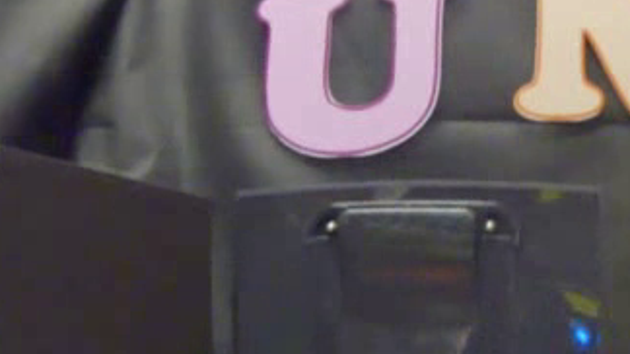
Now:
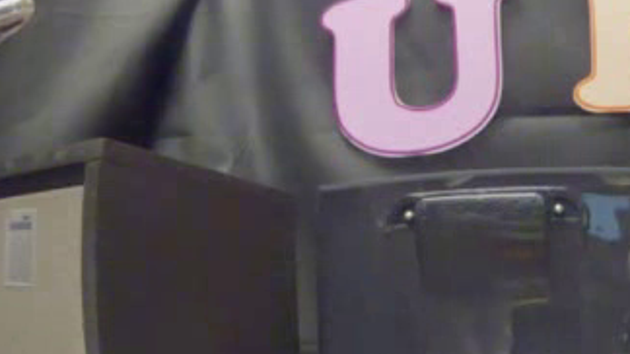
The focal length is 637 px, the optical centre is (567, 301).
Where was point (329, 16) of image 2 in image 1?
[266, 6]
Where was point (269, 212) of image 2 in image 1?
[183, 219]
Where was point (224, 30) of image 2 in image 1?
[158, 17]
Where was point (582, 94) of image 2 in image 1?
[523, 100]
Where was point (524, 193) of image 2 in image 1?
[453, 208]
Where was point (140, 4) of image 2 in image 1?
out of view
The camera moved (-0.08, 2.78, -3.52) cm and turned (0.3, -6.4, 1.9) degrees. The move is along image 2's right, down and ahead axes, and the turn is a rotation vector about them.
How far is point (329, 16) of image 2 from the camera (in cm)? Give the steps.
Same point in image 1: (266, 6)
Lens distortion: too large to triangulate
Depth ≈ 83.4 cm
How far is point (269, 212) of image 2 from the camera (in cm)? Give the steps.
Same point in image 1: (183, 219)
Lens distortion: too large to triangulate
Depth ≈ 60.0 cm
